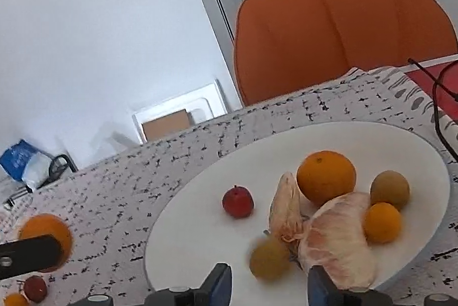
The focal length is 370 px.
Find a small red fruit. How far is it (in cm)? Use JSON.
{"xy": [238, 201], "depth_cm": 29.1}
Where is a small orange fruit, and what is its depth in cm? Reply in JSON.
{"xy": [382, 223], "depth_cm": 21.5}
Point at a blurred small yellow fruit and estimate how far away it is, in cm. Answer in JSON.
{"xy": [269, 261], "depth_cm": 22.5}
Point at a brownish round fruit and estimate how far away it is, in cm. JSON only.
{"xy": [390, 189], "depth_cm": 23.0}
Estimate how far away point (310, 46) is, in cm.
74.5
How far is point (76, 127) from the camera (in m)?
1.820
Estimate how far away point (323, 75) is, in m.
0.753
